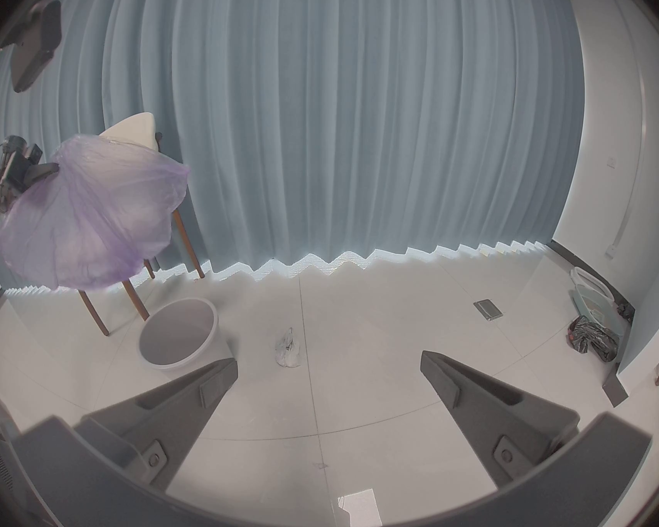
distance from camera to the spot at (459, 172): 85 centimetres.
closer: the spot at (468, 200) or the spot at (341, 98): The spot at (341, 98).
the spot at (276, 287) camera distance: 90 centimetres.
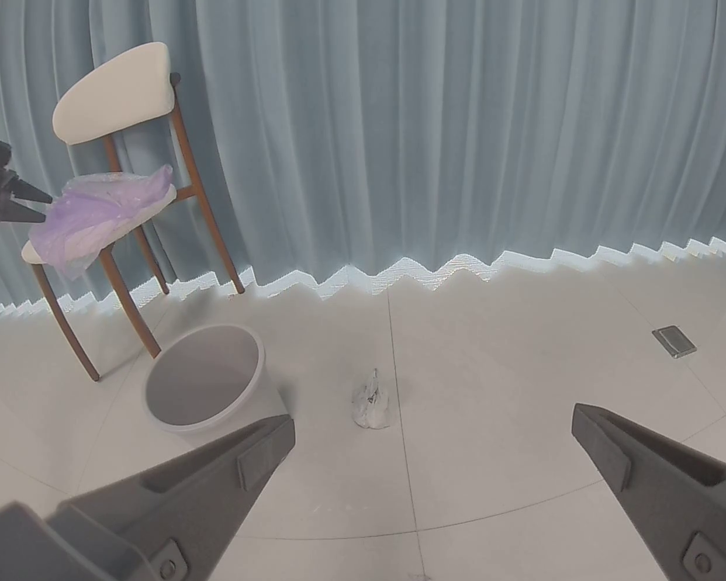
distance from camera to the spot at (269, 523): 49 centimetres.
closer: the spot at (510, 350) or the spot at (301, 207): The spot at (510, 350).
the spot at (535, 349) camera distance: 69 centimetres.
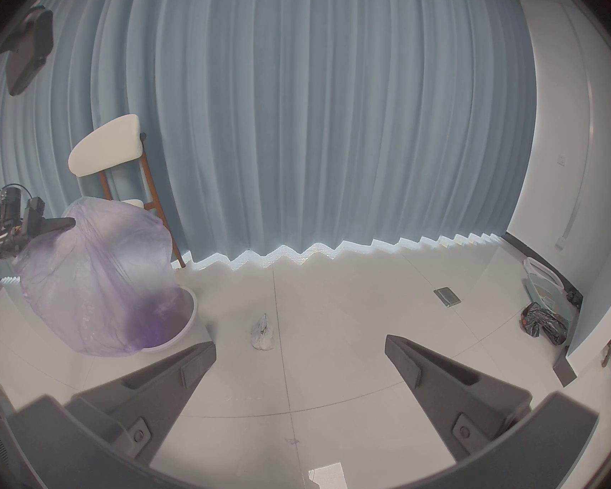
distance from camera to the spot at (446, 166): 90 centimetres.
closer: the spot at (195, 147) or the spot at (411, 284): The spot at (195, 147).
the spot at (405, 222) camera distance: 106 centimetres.
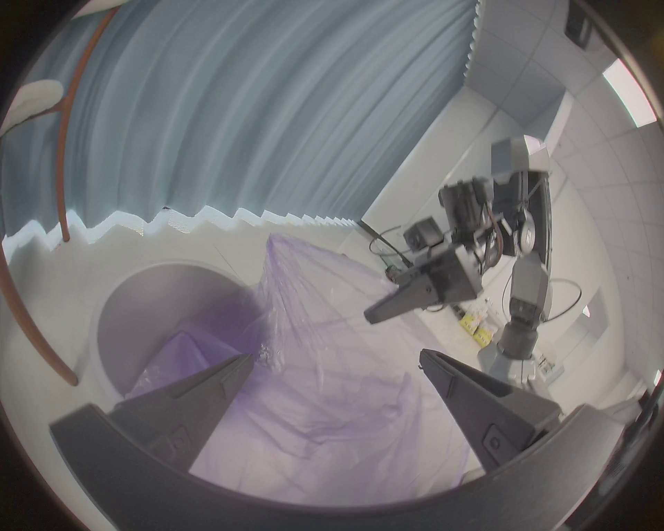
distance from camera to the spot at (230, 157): 61 centimetres.
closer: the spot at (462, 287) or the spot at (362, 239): The spot at (462, 287).
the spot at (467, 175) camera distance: 188 centimetres.
